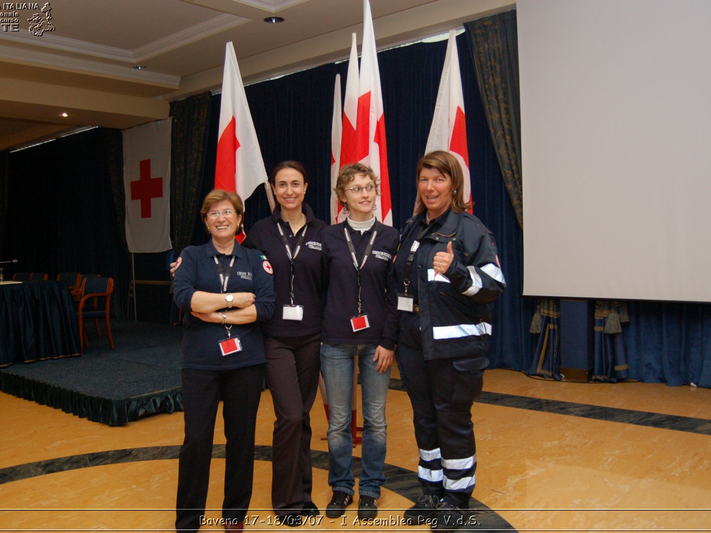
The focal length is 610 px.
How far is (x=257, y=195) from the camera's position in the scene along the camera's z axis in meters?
7.38

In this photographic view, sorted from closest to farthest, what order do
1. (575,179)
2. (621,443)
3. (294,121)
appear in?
(621,443), (575,179), (294,121)

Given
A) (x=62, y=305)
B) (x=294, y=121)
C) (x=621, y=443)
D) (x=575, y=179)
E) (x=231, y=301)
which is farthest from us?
(x=294, y=121)

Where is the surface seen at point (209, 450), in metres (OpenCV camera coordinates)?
(-0.57, 0.72, 2.37)

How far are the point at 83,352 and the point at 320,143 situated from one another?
10.7ft

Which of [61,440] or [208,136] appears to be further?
[208,136]

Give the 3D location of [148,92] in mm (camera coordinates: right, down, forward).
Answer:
(-2743, -2296, 7968)

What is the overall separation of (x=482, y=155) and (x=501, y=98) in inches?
20.4

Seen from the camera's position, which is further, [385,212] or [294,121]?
[294,121]

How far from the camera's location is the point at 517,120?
5.04 m

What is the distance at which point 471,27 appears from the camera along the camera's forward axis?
5.26 m

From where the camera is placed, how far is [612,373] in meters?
4.78

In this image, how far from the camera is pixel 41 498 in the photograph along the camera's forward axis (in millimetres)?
2835

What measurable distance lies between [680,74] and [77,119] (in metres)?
7.45

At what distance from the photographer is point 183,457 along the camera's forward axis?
234cm

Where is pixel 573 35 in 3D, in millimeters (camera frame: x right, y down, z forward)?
(1656, -1758, 4658)

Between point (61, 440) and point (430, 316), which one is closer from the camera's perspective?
point (430, 316)

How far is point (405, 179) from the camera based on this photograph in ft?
19.2

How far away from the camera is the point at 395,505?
2.64 metres

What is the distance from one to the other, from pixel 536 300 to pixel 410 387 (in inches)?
117

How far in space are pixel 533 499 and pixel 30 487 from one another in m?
2.41

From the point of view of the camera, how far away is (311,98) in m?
6.69

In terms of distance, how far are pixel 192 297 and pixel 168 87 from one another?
6173 mm
